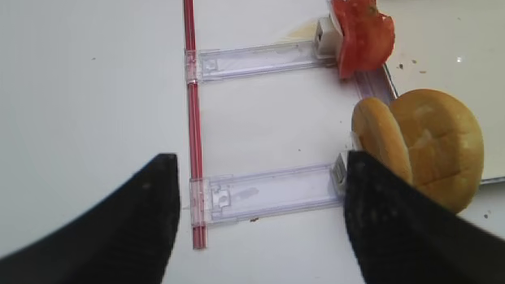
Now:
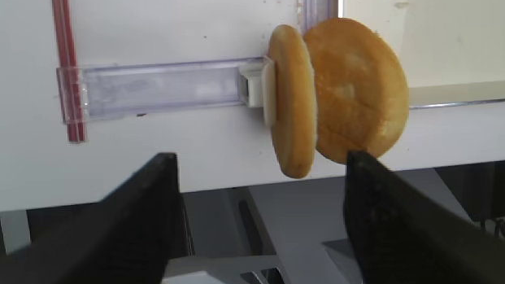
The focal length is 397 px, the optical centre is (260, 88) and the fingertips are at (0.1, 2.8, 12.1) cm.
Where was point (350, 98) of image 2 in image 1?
[429, 140]
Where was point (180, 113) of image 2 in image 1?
[286, 215]
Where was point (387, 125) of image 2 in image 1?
[466, 138]
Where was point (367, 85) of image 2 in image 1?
[437, 119]
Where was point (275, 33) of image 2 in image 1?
[356, 107]
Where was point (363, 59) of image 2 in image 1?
[426, 104]
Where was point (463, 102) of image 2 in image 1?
out of view
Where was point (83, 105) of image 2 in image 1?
[206, 210]
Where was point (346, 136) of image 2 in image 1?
[441, 175]
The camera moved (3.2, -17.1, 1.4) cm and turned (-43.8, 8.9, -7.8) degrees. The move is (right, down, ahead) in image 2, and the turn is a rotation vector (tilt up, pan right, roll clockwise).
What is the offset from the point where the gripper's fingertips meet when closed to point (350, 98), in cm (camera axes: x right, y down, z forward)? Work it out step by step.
Same point in image 1: (429, 140)
Lens distortion: small
Corrected for the turn = (429, 140) rotated by (43.8, -8.9, 7.8) degrees = (397, -171)
Disparity in y = -171 - 98 = -269 px
Pixels from centre = -171 - 88 = -259 px
Depth = (focal length * move down - pixels from centre * move ahead) / disparity = (397 * (-17.1) - (-259) * 1.4) / (-269) = (-6788.7 - (-362.6)) / (-269) = -6426.1 / (-269) = 23.9 cm
Right of the camera = (x - centre x) * depth / focal length = (350 - 260) * 23.9 / 397 = 5.4 cm
Down from the camera = (y - centre y) * depth / focal length = (98 - 88) * 23.9 / 397 = 0.6 cm
Offset = (right, down, depth) - fingertips = (5.4, 0.6, 23.9) - (0.1, 2.8, 12.1) = (5.3, -2.2, 11.8) cm
Is that point where the fingertips would close? no
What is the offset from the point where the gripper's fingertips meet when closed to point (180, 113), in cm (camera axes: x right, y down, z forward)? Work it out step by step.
Same point in image 1: (286, 215)
Lens distortion: small
Corrected for the turn = (286, 215) rotated by (43.8, -8.9, 7.8) degrees = (225, -108)
Disparity in y = -108 - 113 = -221 px
Pixels from centre = -108 - 88 = -196 px
Depth = (focal length * move down - pixels from centre * move ahead) / disparity = (397 * (-17.1) - (-196) * 1.4) / (-221) = (-6788.7 - (-274.4)) / (-221) = -6514.3 / (-221) = 29.5 cm
Right of the camera = (x - centre x) * depth / focal length = (180 - 260) * 29.5 / 397 = -5.9 cm
Down from the camera = (y - centre y) * depth / focal length = (113 - 88) * 29.5 / 397 = 1.9 cm
Offset = (right, down, depth) - fingertips = (-5.9, 1.9, 29.5) - (0.1, 2.8, 12.1) = (-6.0, -0.9, 17.4) cm
Is that point where the fingertips would close? no
